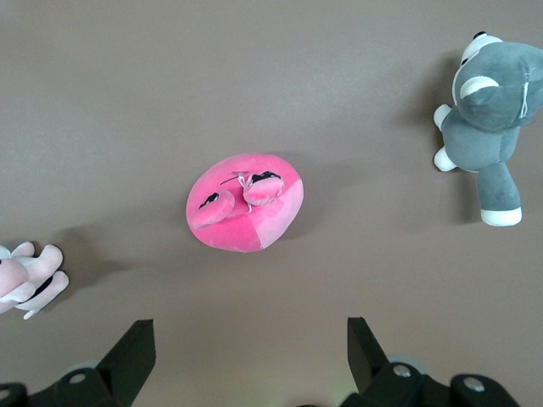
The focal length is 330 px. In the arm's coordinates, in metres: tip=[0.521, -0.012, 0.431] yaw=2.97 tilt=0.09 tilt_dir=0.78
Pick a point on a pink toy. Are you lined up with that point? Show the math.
Pink toy: at (243, 203)
Where the gripper would land: (274, 208)
Gap right in the image ≈ -0.040 m
Gap up in the image ≈ 0.010 m
Image right, in the arm's axes = (cos(yaw), sin(yaw)) = (cos(2.97), sin(2.97)) = (-0.985, 0.171)
Image up, in the arm's axes = (-sin(yaw), cos(yaw)) = (-0.171, -0.985)
Move = gap right × image right + gap up × image up = -0.040 × (-0.985, 0.171) + 0.010 × (-0.171, -0.985) = (0.038, -0.017) m
Goal = tip + move = (0.521, -0.012) + (0.038, -0.017) = (0.559, -0.029) m
Distance to move = √(0.038² + (-0.017)²) = 0.042 m
Lined up (within 0.02 m)? 0.042 ≥ 0.02, so no
